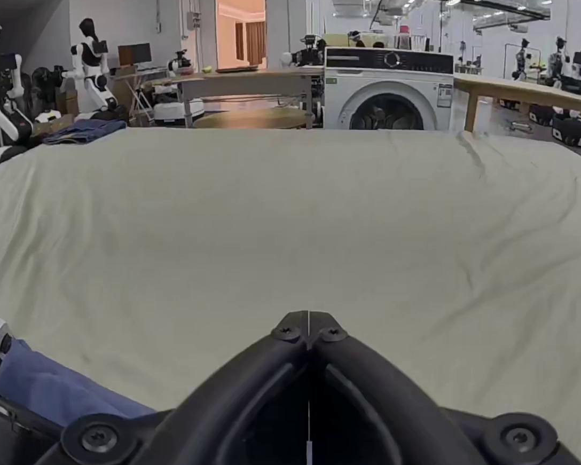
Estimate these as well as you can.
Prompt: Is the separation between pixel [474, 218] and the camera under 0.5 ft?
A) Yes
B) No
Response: B

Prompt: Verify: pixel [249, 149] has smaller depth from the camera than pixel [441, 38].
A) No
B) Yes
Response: B

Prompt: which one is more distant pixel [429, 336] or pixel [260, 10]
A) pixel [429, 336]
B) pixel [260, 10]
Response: B

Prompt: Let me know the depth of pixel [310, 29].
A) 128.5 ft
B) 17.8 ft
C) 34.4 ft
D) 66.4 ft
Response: B

